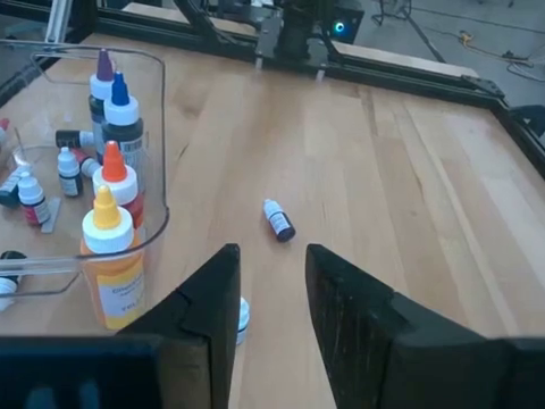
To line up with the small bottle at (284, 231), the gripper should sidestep right.
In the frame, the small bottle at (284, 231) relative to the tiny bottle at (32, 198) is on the right.
